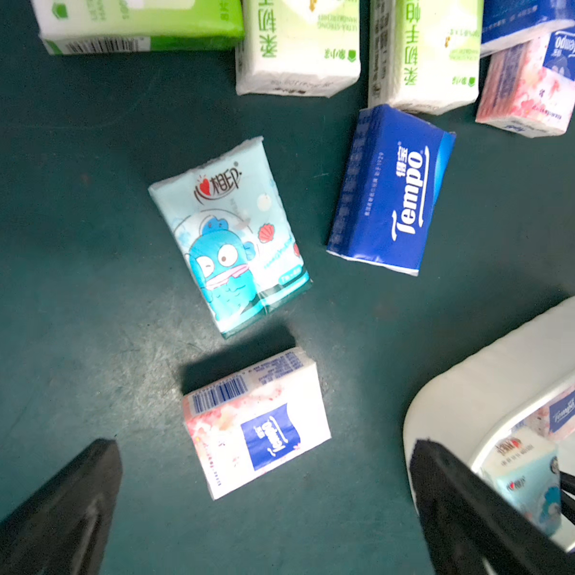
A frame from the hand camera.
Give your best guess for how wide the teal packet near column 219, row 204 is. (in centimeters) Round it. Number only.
5

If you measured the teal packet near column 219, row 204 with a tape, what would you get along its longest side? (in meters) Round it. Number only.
0.07

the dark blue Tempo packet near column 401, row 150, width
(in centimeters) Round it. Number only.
5

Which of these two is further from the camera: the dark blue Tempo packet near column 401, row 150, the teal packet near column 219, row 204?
dark blue Tempo packet

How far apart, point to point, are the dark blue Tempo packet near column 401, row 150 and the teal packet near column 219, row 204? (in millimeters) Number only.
95

